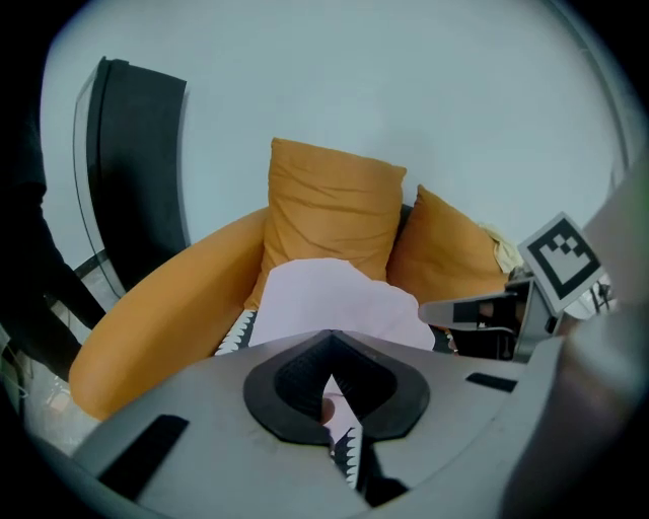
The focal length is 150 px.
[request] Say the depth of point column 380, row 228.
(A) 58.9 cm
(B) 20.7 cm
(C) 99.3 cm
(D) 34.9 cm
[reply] D
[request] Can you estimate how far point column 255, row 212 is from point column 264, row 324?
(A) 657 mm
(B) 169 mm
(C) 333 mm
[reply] C
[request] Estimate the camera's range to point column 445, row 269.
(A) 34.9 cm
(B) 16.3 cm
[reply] A
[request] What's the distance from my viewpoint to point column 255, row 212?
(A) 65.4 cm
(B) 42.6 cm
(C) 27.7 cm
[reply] B
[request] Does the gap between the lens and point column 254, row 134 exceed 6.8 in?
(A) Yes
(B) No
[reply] A
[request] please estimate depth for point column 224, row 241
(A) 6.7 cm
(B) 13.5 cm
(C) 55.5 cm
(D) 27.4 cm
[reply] D
